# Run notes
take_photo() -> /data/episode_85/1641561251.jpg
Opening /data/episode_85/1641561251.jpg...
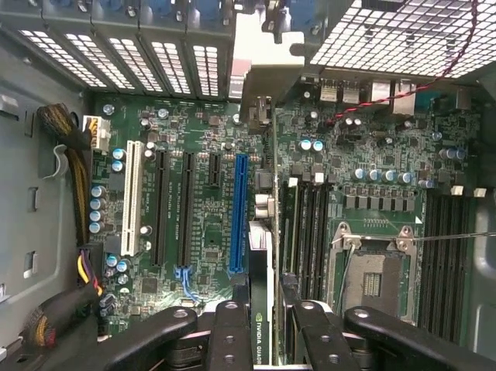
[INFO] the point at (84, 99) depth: 22.7 centimetres.
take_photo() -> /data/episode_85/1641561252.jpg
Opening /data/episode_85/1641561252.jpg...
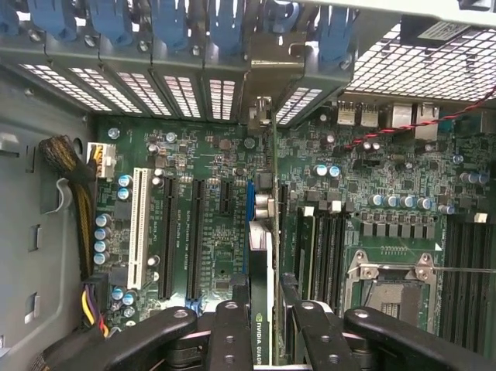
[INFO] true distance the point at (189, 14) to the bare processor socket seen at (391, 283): 23.3 centimetres.
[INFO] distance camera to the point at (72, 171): 15.9 centimetres.
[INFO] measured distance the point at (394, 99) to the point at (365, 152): 4.4 centimetres.
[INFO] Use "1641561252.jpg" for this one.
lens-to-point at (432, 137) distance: 21.3 centimetres.
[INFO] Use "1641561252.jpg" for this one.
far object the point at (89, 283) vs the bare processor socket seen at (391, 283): The bare processor socket seen at (391, 283).
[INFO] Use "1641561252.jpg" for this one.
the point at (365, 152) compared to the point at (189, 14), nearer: The point at (189, 14).
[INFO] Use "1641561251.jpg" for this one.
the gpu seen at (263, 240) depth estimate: 14.4 centimetres.
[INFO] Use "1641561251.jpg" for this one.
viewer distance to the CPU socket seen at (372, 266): 25.2 centimetres.
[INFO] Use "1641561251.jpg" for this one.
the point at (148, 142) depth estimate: 23.6 centimetres.
